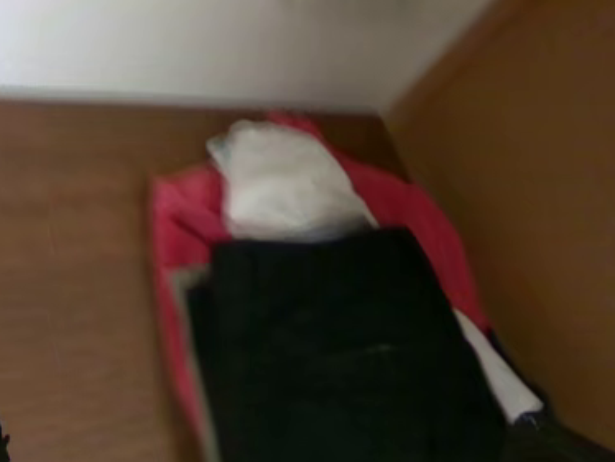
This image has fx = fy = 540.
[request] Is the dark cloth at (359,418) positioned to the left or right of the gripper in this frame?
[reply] Right
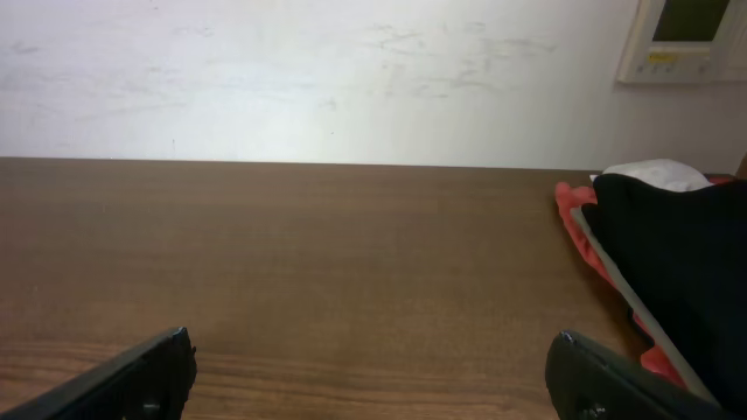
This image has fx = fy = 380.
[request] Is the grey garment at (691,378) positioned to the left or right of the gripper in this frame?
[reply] Right
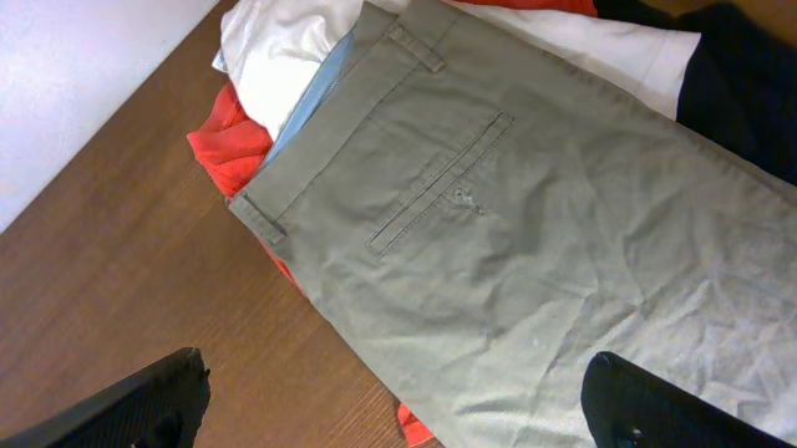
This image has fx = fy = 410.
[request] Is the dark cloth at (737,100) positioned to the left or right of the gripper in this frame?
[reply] Right
